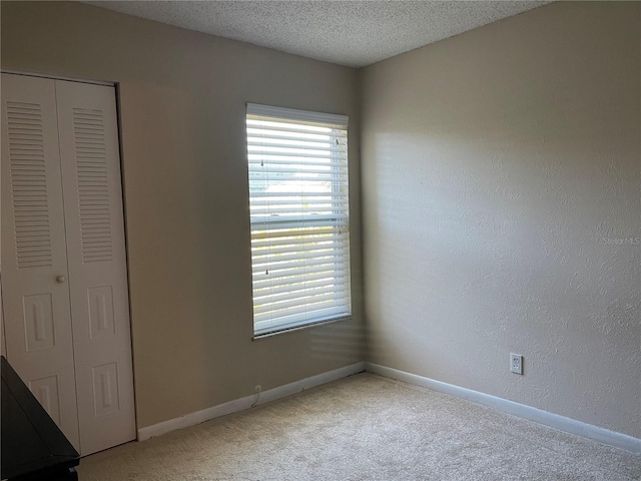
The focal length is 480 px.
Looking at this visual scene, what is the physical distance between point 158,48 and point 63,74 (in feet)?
1.87

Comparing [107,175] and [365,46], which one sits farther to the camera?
[365,46]

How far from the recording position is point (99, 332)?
269cm

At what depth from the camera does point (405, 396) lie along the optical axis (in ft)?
11.1

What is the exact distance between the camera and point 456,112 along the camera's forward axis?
322 cm

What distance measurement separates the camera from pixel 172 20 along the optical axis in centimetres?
280

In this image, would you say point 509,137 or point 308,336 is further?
point 308,336

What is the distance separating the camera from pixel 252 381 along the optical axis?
3311 millimetres

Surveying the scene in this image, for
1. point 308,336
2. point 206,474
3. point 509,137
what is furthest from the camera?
point 308,336

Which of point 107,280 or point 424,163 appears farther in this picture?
point 424,163

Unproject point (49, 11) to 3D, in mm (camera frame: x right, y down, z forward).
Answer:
(-1382, -1167, 2455)

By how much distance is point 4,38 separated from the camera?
92.2 inches

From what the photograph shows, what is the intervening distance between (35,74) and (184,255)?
1.23m

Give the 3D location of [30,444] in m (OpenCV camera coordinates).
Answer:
(-0.72, 0.51, 1.19)

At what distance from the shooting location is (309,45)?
10.8 feet

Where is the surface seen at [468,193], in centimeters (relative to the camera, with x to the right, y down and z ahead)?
(98, -31, 319)

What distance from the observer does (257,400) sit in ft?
10.9

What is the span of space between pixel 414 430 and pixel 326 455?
59cm

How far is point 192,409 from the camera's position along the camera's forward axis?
9.93 feet

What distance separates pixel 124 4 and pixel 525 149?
2.41m

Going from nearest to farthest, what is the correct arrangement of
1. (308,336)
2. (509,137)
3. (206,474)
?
(206,474)
(509,137)
(308,336)

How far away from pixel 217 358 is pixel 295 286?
30.4 inches

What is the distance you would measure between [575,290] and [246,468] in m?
2.04
